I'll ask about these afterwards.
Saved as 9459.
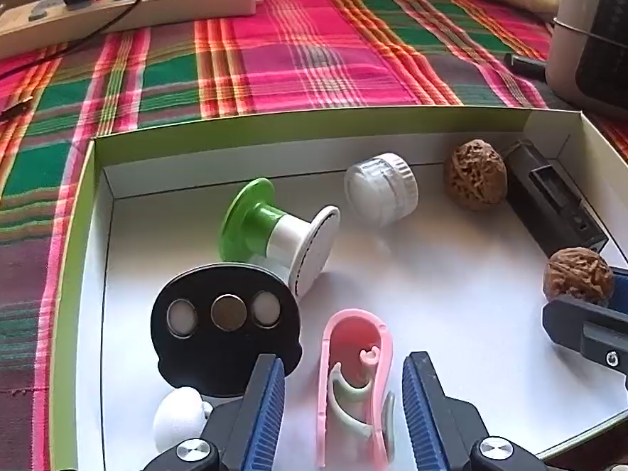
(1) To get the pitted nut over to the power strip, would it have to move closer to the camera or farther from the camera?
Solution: farther
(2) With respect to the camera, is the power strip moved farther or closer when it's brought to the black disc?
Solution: closer
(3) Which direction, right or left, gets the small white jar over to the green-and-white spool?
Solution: left
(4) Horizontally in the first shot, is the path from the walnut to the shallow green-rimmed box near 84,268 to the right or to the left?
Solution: left
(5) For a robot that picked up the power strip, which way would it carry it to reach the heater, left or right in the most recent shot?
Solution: right
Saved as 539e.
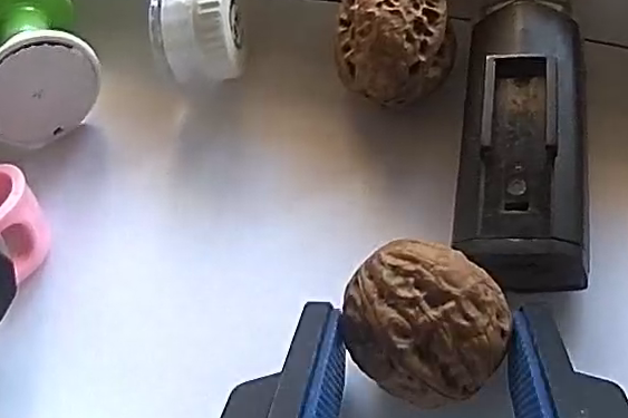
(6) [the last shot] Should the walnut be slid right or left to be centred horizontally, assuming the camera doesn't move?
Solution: left
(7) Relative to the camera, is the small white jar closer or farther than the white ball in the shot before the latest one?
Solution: farther
